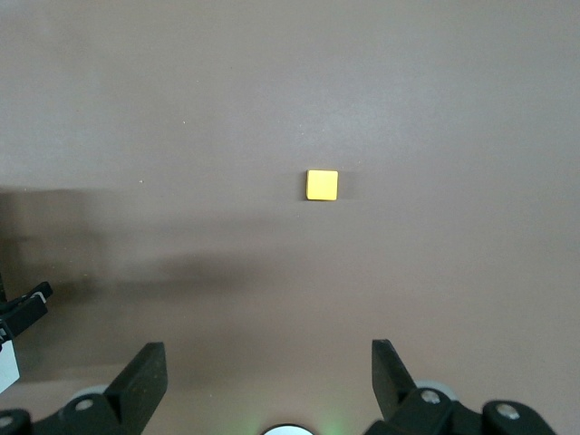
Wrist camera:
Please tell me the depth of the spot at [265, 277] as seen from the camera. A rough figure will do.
68 centimetres
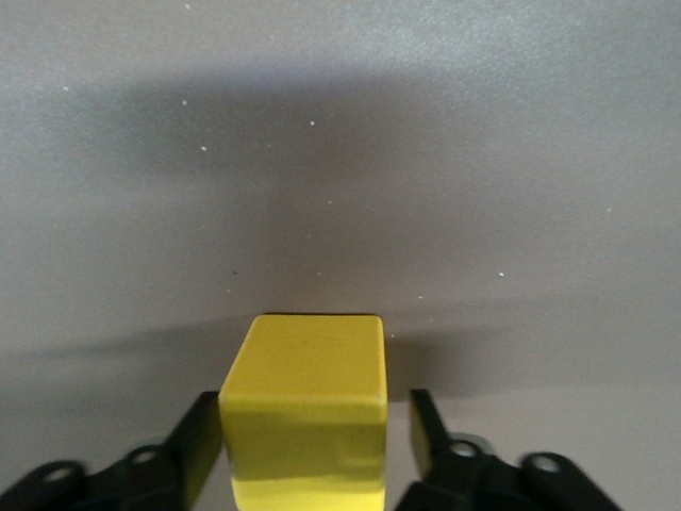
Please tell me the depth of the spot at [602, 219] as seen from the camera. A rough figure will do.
15 centimetres
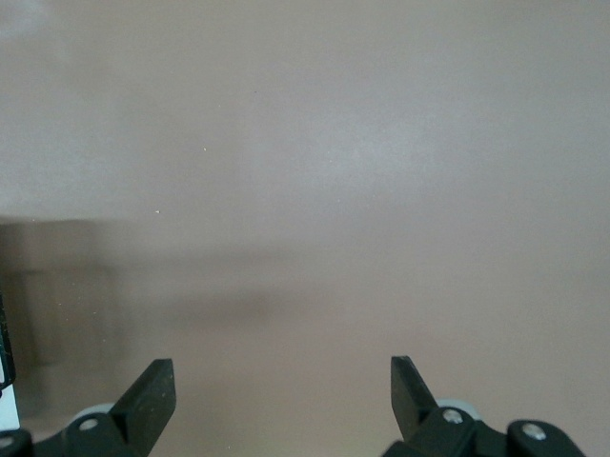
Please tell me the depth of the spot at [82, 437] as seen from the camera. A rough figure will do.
10 centimetres
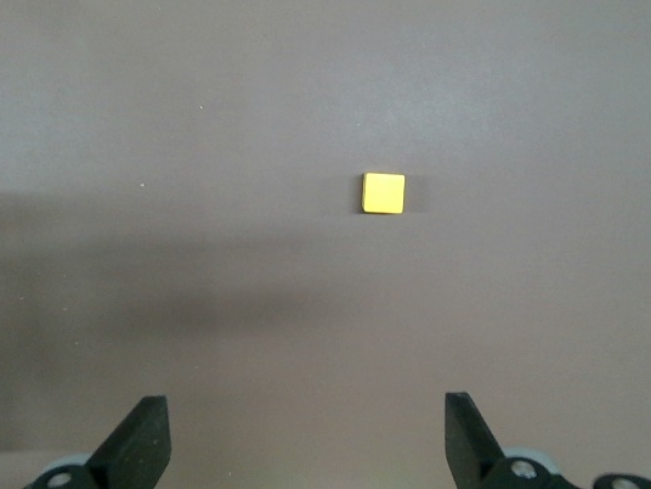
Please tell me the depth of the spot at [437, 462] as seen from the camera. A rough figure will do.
72 centimetres
